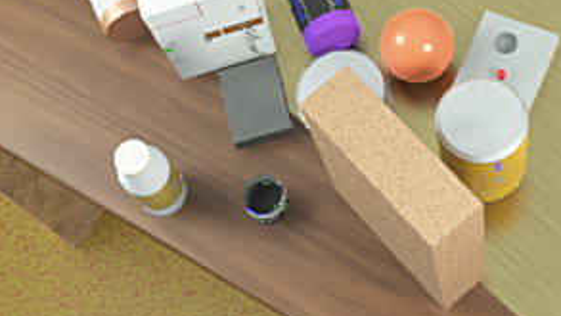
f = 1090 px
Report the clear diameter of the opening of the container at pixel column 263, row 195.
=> About 35 millimeters
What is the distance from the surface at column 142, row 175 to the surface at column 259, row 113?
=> About 135 millimeters
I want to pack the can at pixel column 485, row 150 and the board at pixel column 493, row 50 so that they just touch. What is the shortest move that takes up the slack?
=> About 9 millimeters
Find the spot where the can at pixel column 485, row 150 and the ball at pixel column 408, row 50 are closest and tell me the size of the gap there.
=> About 47 millimeters
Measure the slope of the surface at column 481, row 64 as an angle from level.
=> About 0°
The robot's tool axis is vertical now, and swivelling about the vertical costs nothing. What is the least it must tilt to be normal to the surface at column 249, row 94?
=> About 0°
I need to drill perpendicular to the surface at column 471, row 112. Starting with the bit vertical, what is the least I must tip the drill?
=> About 0°
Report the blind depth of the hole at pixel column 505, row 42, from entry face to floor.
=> About 13 millimeters
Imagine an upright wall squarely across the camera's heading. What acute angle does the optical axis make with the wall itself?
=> About 23°
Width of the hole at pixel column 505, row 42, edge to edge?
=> About 22 millimeters
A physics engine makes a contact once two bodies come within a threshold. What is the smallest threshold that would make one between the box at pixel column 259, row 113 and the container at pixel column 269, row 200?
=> About 41 millimeters
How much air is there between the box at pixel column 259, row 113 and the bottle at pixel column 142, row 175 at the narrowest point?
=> About 57 millimeters
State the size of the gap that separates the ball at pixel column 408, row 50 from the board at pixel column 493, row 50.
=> About 10 millimeters
